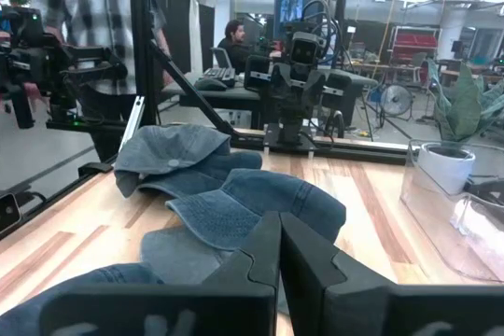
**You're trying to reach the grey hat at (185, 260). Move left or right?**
From what I can see, left.

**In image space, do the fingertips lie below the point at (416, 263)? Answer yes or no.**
No.

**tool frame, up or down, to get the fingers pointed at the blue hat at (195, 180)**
Move the gripper down.

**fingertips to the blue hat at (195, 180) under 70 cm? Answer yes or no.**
Yes

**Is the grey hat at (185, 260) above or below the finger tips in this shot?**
The grey hat at (185, 260) appears below the finger tips in the shot.

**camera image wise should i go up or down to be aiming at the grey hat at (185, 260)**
Camera frame says down.

